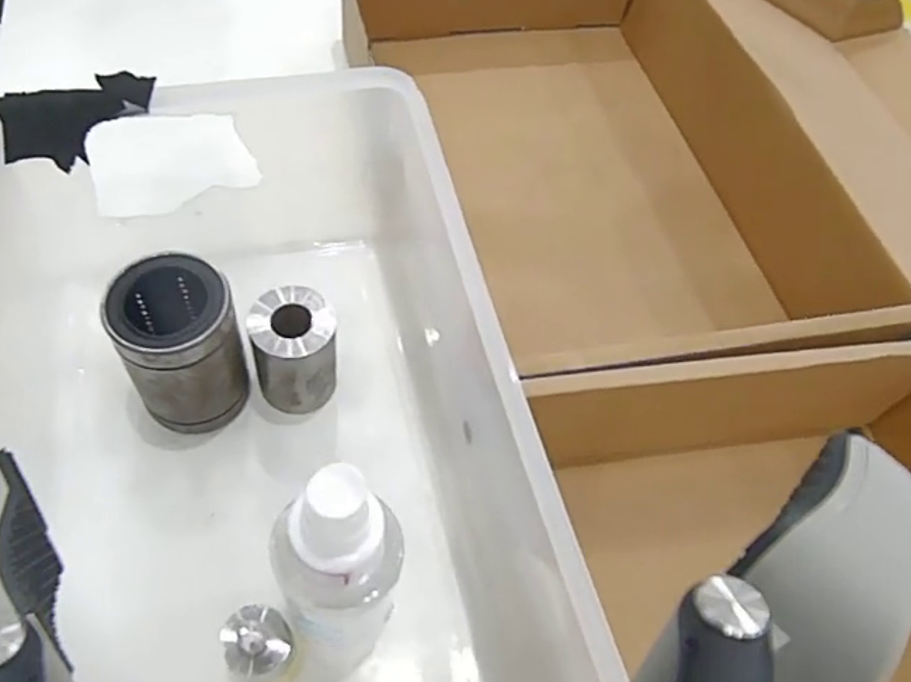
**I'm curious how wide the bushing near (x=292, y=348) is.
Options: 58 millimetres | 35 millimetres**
35 millimetres

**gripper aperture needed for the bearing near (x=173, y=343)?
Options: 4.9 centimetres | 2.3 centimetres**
4.9 centimetres

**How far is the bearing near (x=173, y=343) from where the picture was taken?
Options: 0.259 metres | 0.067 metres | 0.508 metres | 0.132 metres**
0.259 metres

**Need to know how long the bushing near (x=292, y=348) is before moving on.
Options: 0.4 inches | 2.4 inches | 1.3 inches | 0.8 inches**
2.4 inches

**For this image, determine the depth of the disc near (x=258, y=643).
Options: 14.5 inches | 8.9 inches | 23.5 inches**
8.9 inches

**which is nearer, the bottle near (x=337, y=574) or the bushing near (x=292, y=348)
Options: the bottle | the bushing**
the bottle

